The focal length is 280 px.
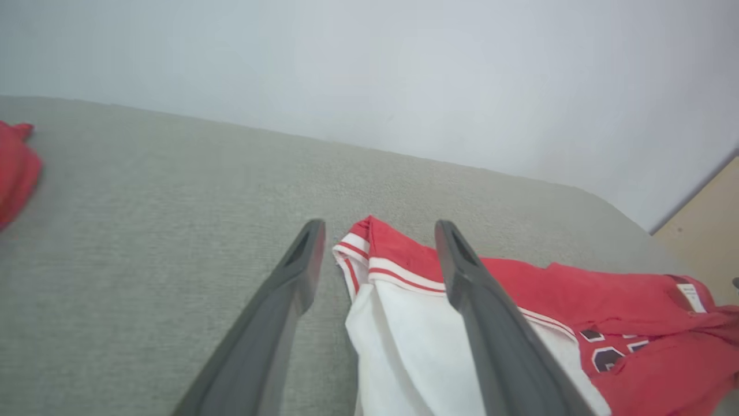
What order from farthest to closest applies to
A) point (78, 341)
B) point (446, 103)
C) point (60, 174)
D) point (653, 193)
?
point (653, 193), point (446, 103), point (60, 174), point (78, 341)

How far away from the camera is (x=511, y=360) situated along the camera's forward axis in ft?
0.20

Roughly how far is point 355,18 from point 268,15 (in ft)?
0.46

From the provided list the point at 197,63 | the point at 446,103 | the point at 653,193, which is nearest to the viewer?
the point at 197,63

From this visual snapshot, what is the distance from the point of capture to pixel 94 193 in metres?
0.20

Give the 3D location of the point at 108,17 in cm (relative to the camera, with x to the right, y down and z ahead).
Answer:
(-38.9, -30.4, 38.4)

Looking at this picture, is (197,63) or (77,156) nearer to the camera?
(77,156)

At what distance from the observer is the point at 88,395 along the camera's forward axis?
11.9 centimetres

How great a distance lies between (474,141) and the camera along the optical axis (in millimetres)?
663

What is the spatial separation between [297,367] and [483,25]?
2.063 ft

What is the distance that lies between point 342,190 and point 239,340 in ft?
0.77

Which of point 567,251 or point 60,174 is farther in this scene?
point 567,251

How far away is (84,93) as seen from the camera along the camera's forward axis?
0.43 metres

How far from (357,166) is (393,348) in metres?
0.23

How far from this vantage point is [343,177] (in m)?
0.31

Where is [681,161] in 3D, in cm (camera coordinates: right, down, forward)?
(105.3, -20.1, 88.4)

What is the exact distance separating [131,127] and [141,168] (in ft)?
0.29

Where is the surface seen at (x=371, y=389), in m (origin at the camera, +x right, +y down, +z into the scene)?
(0.001, 0.090, 0.147)

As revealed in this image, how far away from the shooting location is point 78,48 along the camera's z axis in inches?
15.58

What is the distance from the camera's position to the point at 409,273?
20.9cm

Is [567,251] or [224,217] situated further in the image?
[567,251]

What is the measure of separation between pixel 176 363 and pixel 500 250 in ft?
0.94

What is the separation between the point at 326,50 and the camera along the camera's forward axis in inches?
18.95
